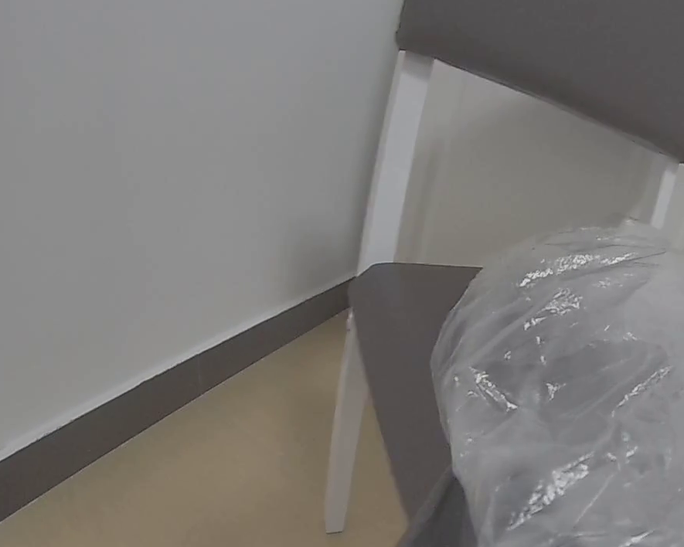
what depth is point [250, 518] at
Use inches. Answer in a sentence. Answer: It's roughly 21.6 in from the lens.
Point [427, 249] is how far from the camera? Use inches. Tell me briefly. Answer: Roughly 26.1 in from the viewpoint.
Check whether the distance from the camera to point [499, 136] is below 9 in. Answer: No
How long would a straight line from point [480, 221] to point [335, 430] be? Use inches. Answer in a sentence. Answer: It comes to 14.5 in.
Compute the depth difference, point [480, 221] minus point [522, 87]. Use inches. Tell me briefly. Answer: Something like 11.5 in.
Guess how far point [335, 430] is from the lens. Use inches. Tell me briefly. Answer: Approximately 17.9 in.
does point [228, 539] exceed 13 in in distance from the camera Answer: Yes
Can you measure point [427, 249] to point [499, 136]? Use inches. Tell me briefly. Answer: Just about 8.8 in.
